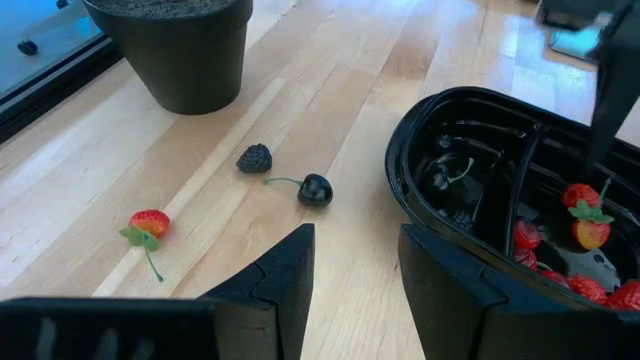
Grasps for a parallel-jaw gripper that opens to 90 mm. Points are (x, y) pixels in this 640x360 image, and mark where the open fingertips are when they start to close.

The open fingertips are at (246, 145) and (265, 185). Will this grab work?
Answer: Yes

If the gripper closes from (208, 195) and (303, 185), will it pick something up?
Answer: No

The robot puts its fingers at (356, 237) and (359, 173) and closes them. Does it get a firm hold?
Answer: No

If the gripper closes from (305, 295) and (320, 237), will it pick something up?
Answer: No

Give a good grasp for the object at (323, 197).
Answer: [[289, 216], [337, 180]]

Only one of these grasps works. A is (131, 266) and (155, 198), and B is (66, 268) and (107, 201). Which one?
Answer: A

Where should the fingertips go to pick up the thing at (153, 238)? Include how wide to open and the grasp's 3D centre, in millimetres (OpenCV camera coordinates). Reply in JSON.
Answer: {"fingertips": [[114, 255], [184, 210]], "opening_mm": 50, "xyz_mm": [-116, 33, 216]}

